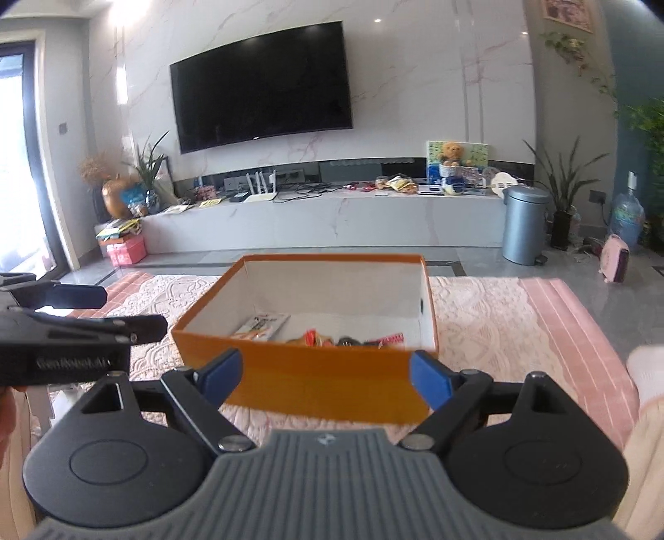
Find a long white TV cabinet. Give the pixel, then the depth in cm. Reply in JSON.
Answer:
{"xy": [332, 220], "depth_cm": 178.4}

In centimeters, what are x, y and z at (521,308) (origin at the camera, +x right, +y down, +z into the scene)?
(34.7, 5.0, 47.9)

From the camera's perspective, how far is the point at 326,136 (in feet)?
5.821

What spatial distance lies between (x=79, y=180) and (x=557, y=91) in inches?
149.26

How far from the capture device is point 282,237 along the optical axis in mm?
1883

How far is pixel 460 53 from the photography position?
1362 mm

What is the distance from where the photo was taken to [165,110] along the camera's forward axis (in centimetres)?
180.3

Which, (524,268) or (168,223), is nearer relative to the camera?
(524,268)

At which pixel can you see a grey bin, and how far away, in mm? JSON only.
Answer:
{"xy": [525, 224], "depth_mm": 1354}

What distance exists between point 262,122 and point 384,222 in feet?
3.183

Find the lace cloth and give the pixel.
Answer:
(498, 324)

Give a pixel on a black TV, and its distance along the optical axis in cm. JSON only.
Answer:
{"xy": [262, 83], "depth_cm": 158.0}

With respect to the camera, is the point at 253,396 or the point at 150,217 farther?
the point at 150,217

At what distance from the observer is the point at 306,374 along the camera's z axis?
11.90 inches

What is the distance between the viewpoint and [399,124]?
1663mm

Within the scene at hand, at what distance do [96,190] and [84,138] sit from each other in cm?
58.2

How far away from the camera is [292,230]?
185.1cm

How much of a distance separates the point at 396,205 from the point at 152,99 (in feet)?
6.364

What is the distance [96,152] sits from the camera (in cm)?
205.2

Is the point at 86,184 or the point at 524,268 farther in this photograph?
the point at 86,184

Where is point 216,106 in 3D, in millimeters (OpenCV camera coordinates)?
(-719, -1121, 1689)
